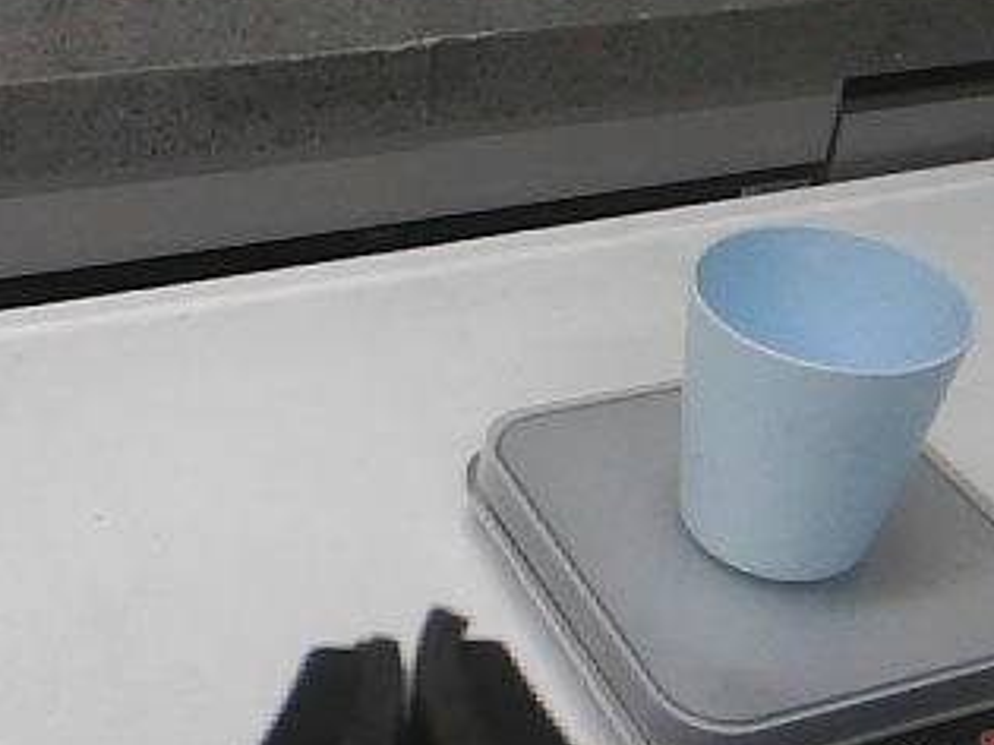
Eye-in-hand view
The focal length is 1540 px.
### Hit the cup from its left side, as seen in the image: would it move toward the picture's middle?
no

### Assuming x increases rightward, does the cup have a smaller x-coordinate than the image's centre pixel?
no

